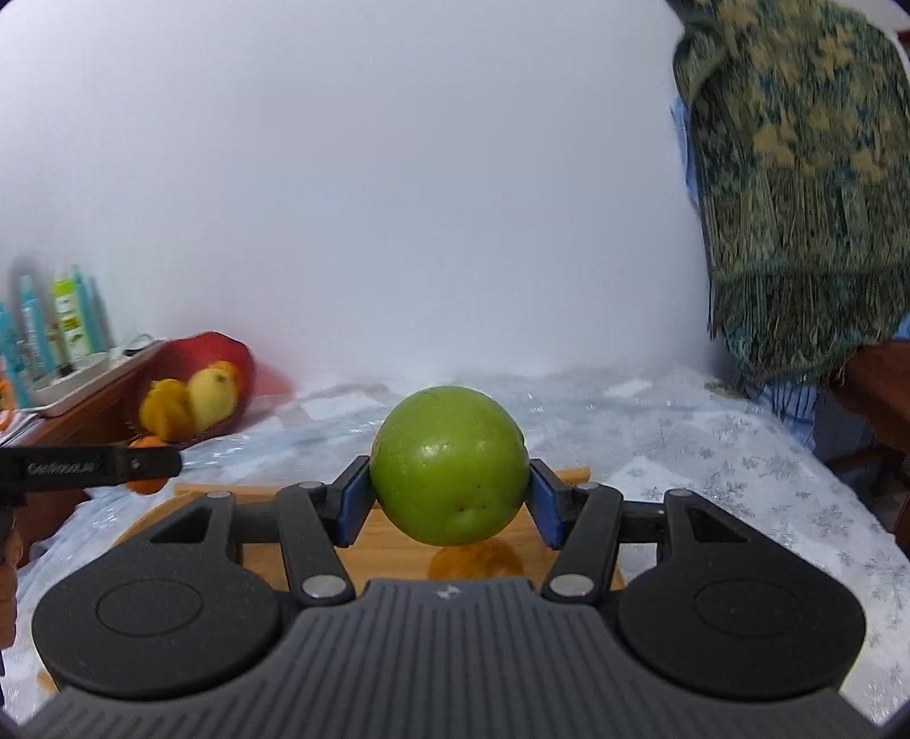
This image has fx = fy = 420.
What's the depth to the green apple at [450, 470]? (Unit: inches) Approx. 4.3 inches.
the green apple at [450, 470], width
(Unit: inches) Approx. 1.8 inches.
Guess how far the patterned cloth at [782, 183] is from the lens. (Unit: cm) Approx. 37.5 centimeters.
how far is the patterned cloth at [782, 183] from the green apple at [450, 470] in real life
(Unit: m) Approx. 0.557 meters.
